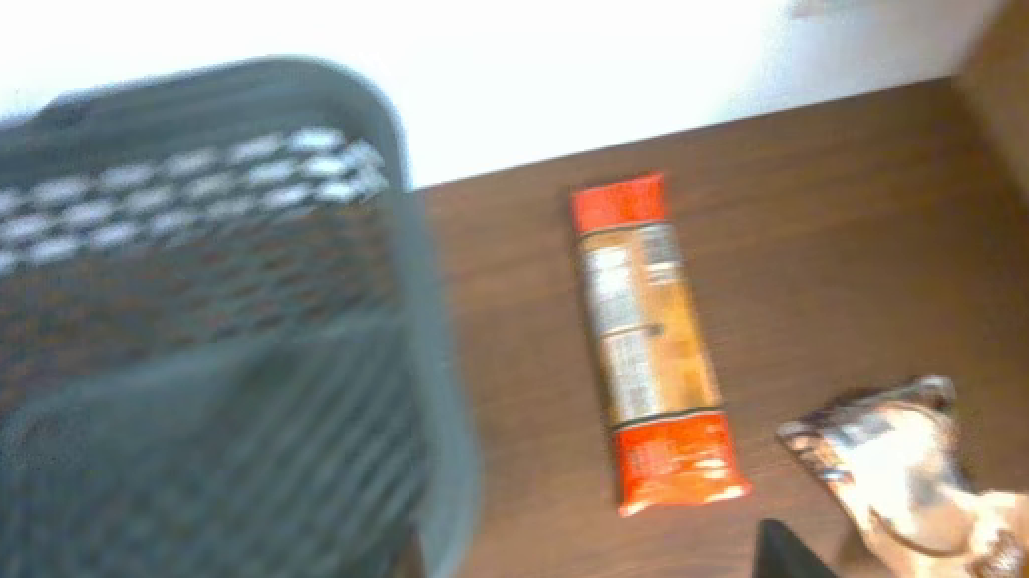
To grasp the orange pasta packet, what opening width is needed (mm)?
92

